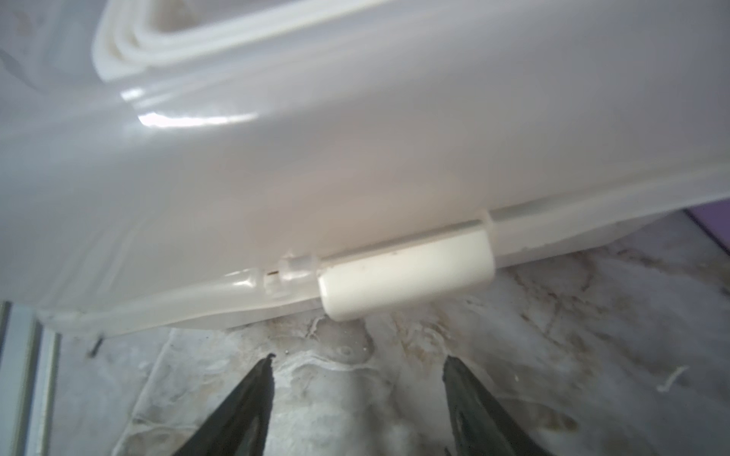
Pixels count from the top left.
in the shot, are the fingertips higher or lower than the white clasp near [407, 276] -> Lower
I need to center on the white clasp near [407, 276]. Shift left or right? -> Right!
